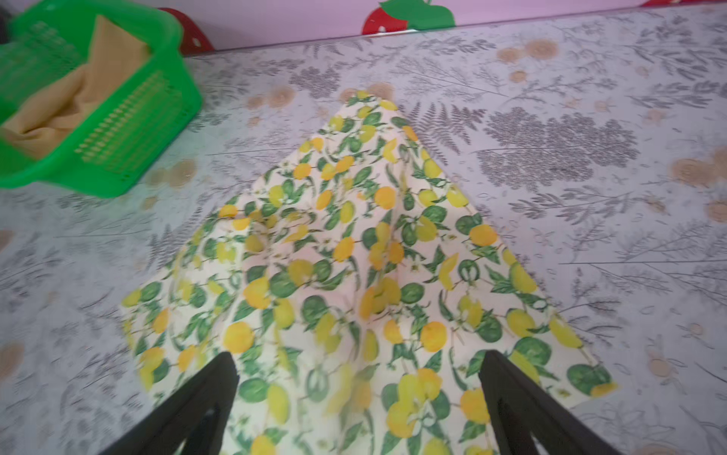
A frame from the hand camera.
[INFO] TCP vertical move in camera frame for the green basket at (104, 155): up
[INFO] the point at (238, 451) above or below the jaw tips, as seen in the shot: below
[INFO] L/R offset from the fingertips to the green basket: 31.4 cm left
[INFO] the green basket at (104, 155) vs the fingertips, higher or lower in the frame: higher
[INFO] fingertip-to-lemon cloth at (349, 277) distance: 12.1 cm
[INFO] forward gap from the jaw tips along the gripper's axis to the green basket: 24.8 cm
